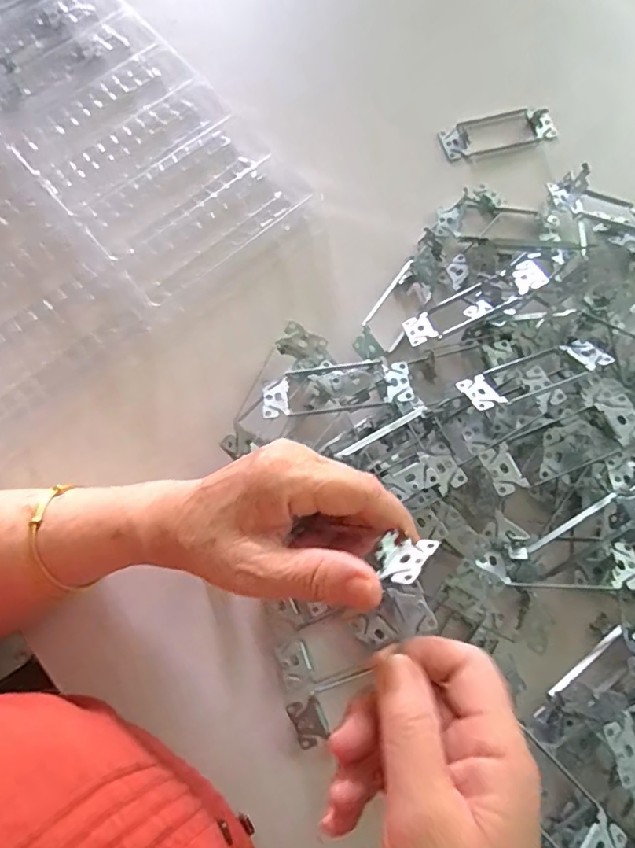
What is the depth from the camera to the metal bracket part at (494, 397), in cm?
38.6
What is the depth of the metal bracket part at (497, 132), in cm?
48.7
